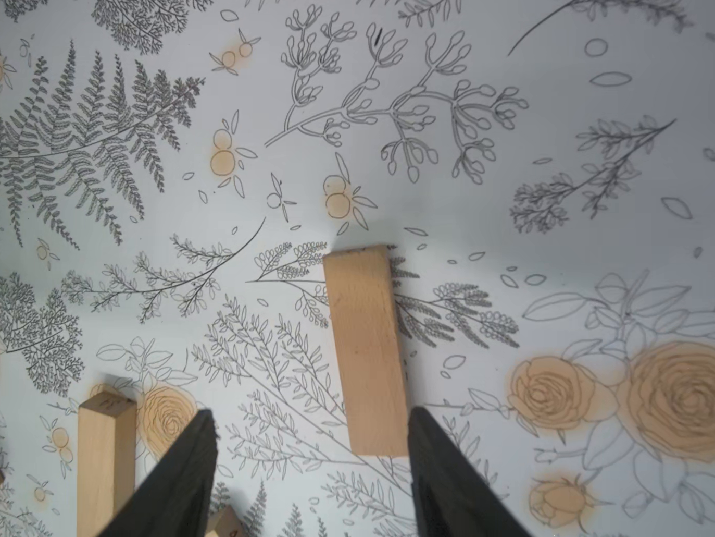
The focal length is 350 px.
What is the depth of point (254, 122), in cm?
16.0
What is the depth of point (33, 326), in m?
0.21
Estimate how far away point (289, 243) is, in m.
0.16
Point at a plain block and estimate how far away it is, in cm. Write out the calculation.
Position in the image: (359, 273)
Opposite edges: (337, 358), (399, 350)
Span in pixels = sqrt((399 - 337)**2 + (358 - 350)**2) = 63 px
True span ~ 2.4 cm
Distance from the camera = focal length * true span / span in pixels = 350 * 2.4 / 63 = 13.3 cm
